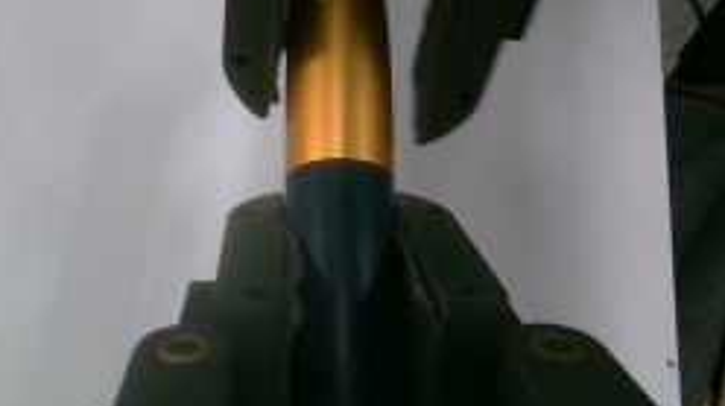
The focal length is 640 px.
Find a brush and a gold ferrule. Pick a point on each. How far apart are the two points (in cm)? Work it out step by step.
Brush: at (346, 366), depth: about 7.6 cm
Gold ferrule: at (337, 13), depth: about 9.2 cm
Gap across the image: about 4.7 cm
Depth gap = 9.2 - 7.6 = 1.6 cm
Straight-line distance = sqrt(gap across the image^2 + depth gap^2) = sqrt(4.7^2 + 1.6^2) = 5.0 cm
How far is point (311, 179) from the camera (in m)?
0.084
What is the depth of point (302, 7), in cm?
9.5
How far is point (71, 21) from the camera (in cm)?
18.8
